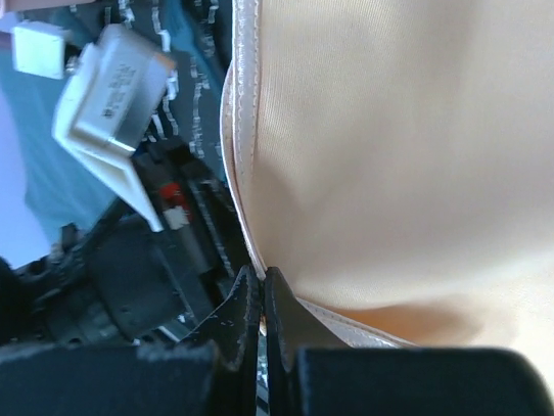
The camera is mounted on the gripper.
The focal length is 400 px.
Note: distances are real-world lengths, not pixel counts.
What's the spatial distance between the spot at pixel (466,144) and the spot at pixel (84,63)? Looks like 155 mm.
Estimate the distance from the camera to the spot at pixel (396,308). It's 181 mm away.
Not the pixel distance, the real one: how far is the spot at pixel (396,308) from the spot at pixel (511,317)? My estimate is 58 mm.
